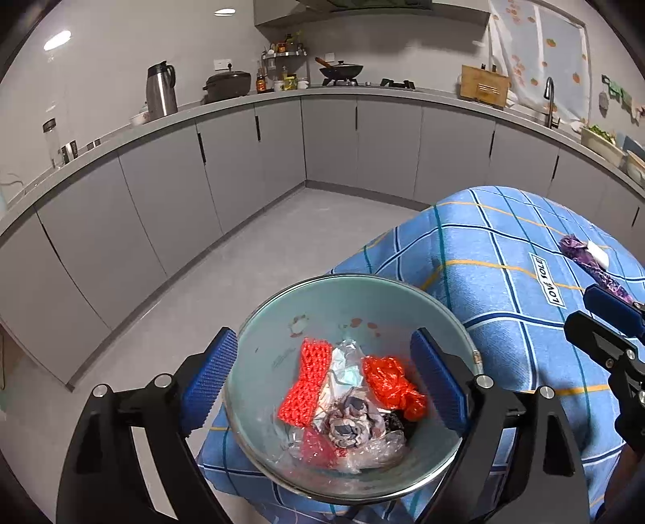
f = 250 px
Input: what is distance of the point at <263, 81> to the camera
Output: 161.9 centimetres
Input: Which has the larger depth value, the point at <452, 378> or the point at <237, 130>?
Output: The point at <237, 130>
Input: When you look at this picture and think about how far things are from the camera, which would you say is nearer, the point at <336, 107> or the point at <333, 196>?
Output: The point at <336, 107>
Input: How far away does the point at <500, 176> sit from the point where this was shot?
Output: 109.5 centimetres
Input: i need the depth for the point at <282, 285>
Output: 111.8 centimetres
